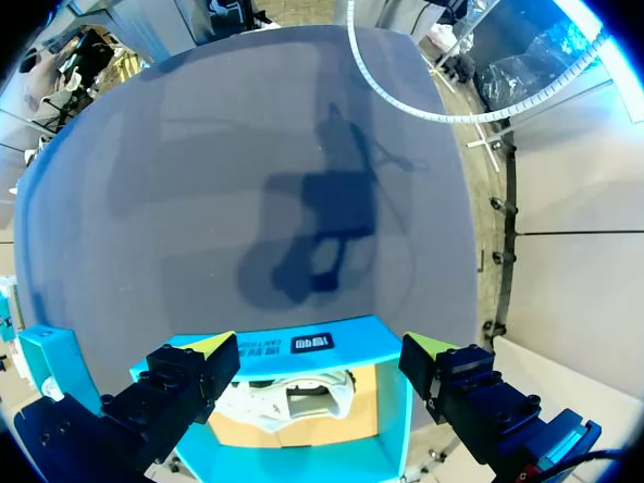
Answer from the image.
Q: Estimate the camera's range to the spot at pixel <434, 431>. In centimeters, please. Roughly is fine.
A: approximately 38 cm
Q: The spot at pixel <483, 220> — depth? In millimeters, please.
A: approximately 1239 mm
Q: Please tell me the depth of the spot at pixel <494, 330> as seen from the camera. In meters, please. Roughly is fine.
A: approximately 1.16 m
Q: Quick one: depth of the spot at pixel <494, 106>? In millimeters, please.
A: approximately 1157 mm
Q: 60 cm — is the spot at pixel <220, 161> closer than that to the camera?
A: yes
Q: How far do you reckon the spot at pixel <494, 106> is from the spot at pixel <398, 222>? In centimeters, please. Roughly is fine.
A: approximately 175 cm
